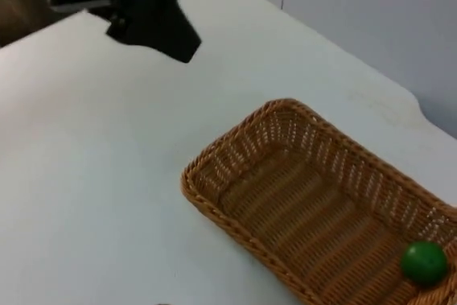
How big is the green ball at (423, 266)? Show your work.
Actual size ≈ 4.3 cm
Opposite edges: (414, 281), (436, 245)
Size in pixels = √((436 - 414)² + (281 - 245)²) = 42 px
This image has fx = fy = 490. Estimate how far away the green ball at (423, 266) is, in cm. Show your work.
Distance = focal length × actual size / size in pixels = 490 × 4.3 / 42 = 50.2 cm
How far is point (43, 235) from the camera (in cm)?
57.7
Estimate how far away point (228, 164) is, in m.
0.59
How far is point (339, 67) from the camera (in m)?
0.76
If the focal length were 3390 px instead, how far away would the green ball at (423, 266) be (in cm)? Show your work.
Distance = focal length × actual size / size in pixels = 3390 × 4.3 / 42 = 347.1 cm
